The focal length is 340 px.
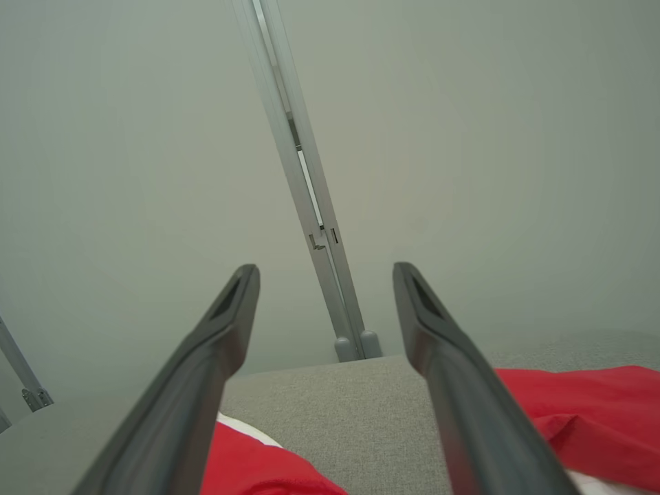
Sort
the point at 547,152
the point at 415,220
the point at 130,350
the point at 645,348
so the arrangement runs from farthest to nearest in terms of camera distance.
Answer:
the point at 130,350 > the point at 415,220 > the point at 547,152 > the point at 645,348

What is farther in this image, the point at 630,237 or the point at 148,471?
the point at 630,237

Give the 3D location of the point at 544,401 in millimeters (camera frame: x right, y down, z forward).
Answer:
(183, 131, 292)

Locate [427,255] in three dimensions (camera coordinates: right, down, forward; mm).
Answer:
(177, 14, 627)

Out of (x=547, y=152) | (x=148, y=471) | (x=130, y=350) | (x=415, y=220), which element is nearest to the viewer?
(x=148, y=471)

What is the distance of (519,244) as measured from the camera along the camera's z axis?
569 mm

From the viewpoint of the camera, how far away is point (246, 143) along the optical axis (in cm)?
64.5

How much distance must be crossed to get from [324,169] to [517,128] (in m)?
0.31

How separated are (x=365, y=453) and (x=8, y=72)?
3.156 ft

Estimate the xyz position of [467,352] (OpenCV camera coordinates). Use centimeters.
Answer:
(3.0, 2.3, 7.6)

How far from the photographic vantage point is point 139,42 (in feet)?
1.99

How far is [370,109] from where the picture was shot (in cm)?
57.3

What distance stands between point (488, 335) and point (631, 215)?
0.29 m

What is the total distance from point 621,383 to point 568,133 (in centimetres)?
35.8

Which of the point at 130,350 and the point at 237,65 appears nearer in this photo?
the point at 237,65

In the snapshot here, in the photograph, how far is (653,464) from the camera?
0.22 meters

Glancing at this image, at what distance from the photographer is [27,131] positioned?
683mm

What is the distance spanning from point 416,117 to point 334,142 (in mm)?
144

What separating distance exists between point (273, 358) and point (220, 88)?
59.2 cm

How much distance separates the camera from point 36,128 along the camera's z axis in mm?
680

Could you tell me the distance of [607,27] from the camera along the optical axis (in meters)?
0.44

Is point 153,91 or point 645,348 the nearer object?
point 645,348

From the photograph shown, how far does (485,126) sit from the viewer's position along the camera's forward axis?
0.53m
